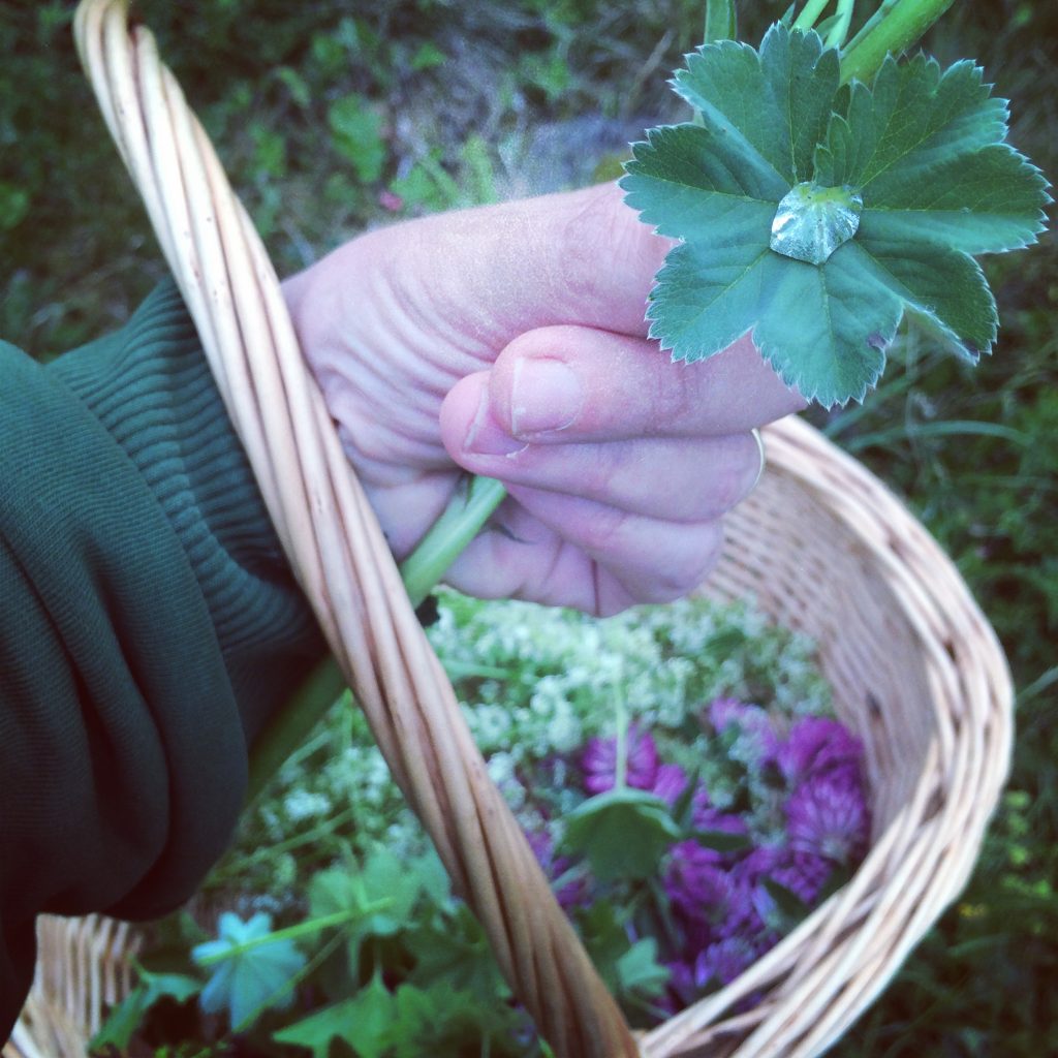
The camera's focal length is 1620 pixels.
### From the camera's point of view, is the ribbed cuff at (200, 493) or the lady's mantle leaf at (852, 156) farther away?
the ribbed cuff

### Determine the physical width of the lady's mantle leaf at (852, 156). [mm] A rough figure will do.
68 millimetres

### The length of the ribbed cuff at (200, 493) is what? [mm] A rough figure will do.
96 millimetres

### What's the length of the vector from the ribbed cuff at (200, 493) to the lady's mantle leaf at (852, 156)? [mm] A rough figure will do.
181 millimetres

